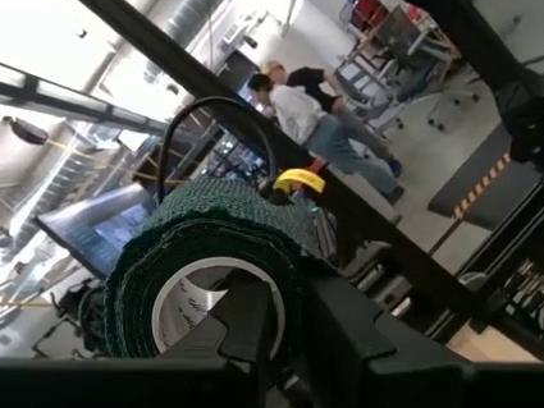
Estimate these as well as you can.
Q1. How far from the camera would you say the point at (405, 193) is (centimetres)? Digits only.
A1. 373.8

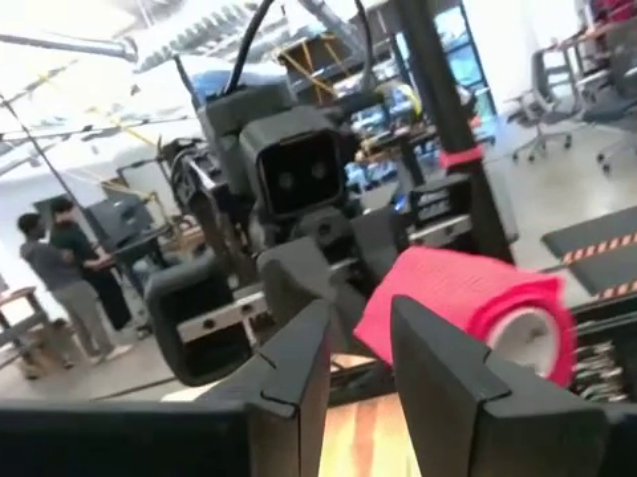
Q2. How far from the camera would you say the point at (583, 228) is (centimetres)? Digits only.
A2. 281.6

